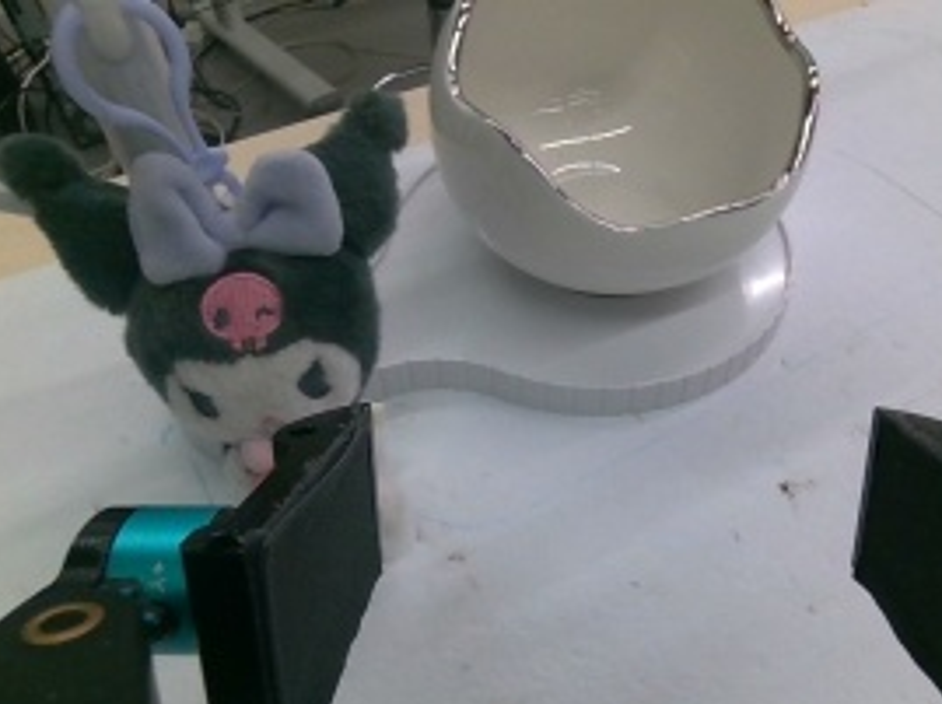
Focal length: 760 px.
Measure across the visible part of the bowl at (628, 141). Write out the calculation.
Real size ~ 12.5 cm
Opposite edges: (435, 147), (807, 147)
Size in pixels = 807 - 435 = 372 px
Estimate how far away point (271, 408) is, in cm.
19.0
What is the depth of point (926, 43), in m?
0.454
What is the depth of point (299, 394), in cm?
19.0
